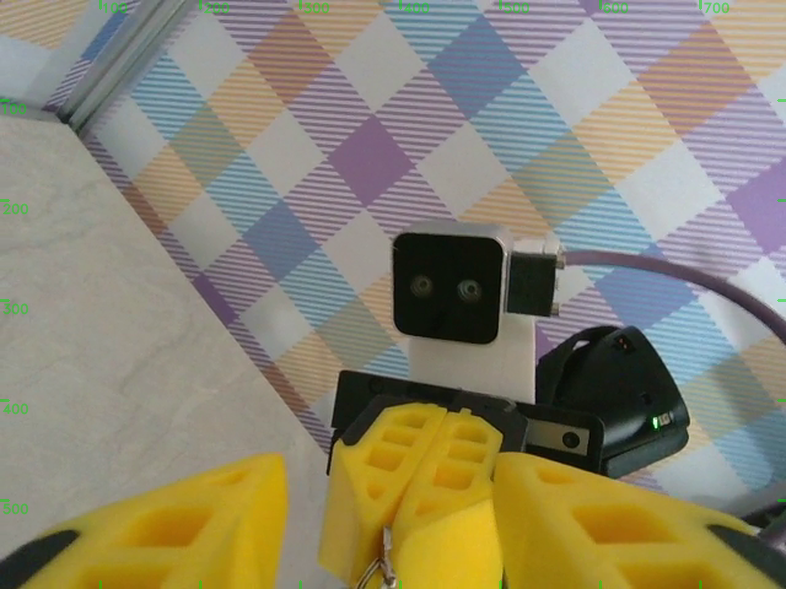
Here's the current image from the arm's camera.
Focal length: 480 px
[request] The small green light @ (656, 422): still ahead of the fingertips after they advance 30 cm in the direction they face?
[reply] No.
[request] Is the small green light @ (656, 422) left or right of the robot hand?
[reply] right
